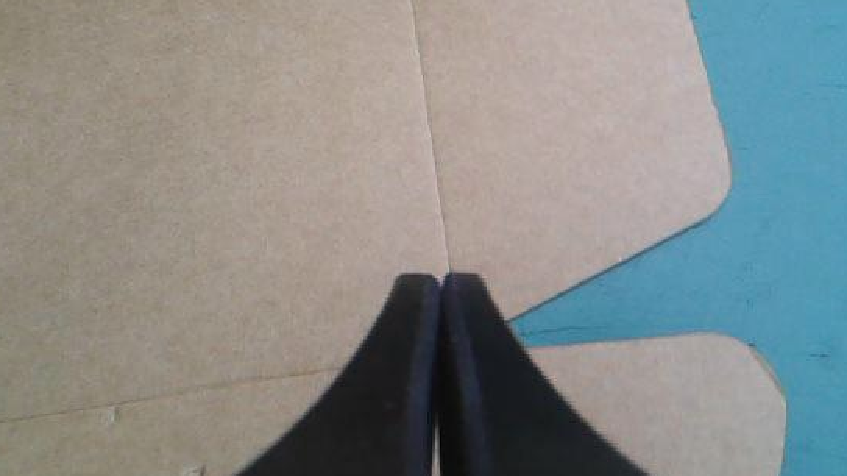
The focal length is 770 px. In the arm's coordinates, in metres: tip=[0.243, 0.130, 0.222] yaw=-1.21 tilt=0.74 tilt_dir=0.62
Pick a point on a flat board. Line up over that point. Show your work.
Flat board: pixel (169, 100)
Spot straight below the gripper: (529, 369)
Gap right in the picture: about -0.138 m
Gap up in the picture: about 0.100 m
Picture right, in the arm's axes = (cos(yaw), sin(yaw)) = (cos(-1.21), sin(-1.21)) = (0.353, -0.936)
Picture up, in the arm's axes = (-sin(yaw), cos(yaw)) = (0.936, 0.353)
Move = gap right * picture right + gap up * picture up = -0.138 * (0.353, -0.936) + 0.100 * (0.936, 0.353) = (0.045, 0.164) m
Goal = tip + move = (0.243, 0.130) + (0.045, 0.164) = (0.288, 0.294) m
Length of the move = sqrt(0.045^2 + 0.164^2) = 0.170 m
Lined up already (within 0.02 m)? 0.170 >= 0.02, so no
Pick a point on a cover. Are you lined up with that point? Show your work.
Cover: pixel (565, 69)
Spot straight below the gripper: (529, 369)
Gap right in the picture: about 0.016 m
Gap up in the picture: about 0.102 m
Picture right, in the arm's axes = (cos(yaw), sin(yaw)) = (cos(-1.21), sin(-1.21)) = (0.353, -0.936)
Picture up, in the arm's axes = (-sin(yaw), cos(yaw)) = (0.936, 0.353)
Move = gap right * picture right + gap up * picture up = 0.016 * (0.353, -0.936) + 0.102 * (0.936, 0.353) = (0.101, 0.021) m
Goal = tip + move = (0.243, 0.130) + (0.101, 0.021) = (0.344, 0.151) m
Length of the move = sqrt(0.101^2 + 0.021^2) = 0.103 m
Lined up (within 0.02 m)? 0.103 >= 0.02, so no
